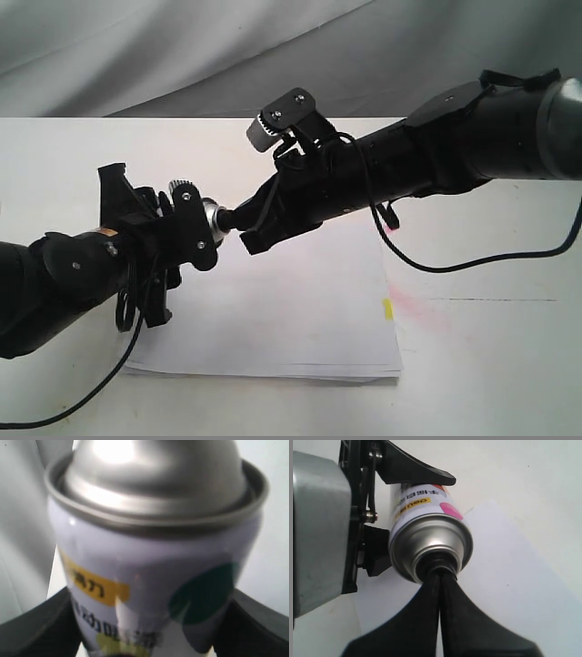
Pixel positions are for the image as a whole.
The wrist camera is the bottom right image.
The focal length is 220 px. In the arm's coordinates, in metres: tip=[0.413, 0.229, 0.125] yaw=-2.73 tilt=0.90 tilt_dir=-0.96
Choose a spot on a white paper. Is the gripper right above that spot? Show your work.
White paper: pixel (509, 575)
Spot straight below the gripper: (465, 633)
Offset right in the image ≈ 0.053 m
Offset up in the image ≈ 0.061 m
Image right, in the arm's axes = (cos(yaw), sin(yaw)) = (cos(-2.73), sin(-2.73)) = (-0.916, -0.400)
Image up, in the arm's axes = (-sin(yaw), cos(yaw)) = (0.400, -0.916)
Move = offset right × image right + offset up × image up = 0.053 × (-0.916, -0.400) + 0.061 × (0.400, -0.916) = (-0.024, -0.077) m
Goal = tip + move = (0.413, 0.229) + (-0.024, -0.077) = (0.389, 0.152) m
Length of the move = √((-0.024)² + (-0.077)²) = 0.081 m
Lined up (within 0.02 m)? 0.081 ≥ 0.02, so no
